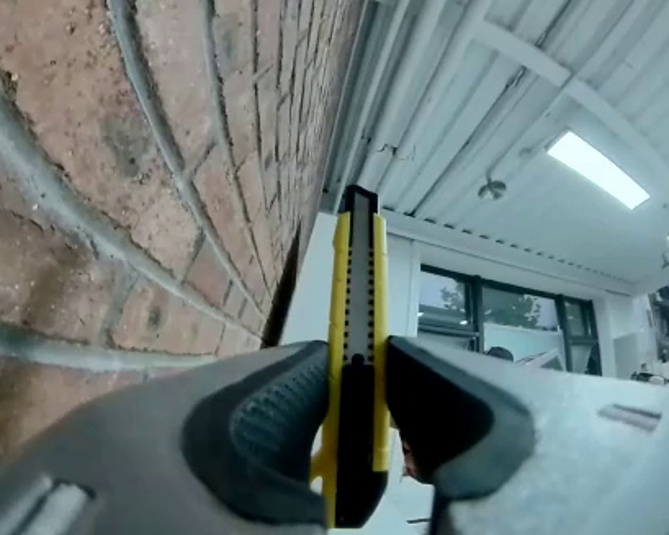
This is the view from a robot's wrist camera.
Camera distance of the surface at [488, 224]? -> 2.32 m
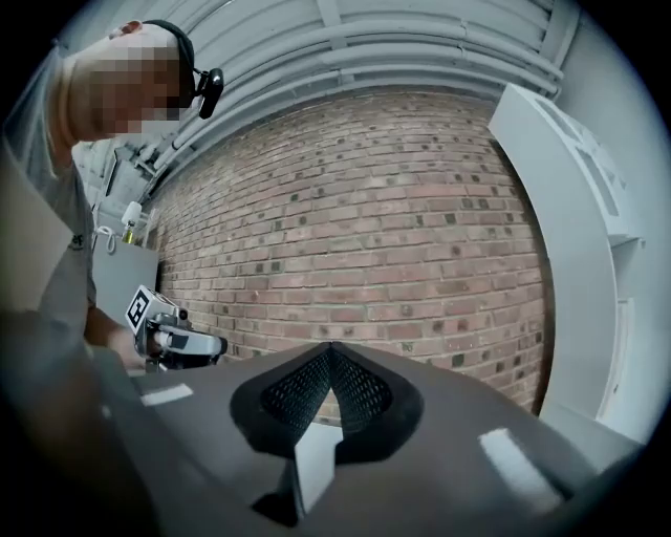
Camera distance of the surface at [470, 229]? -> 0.44 m
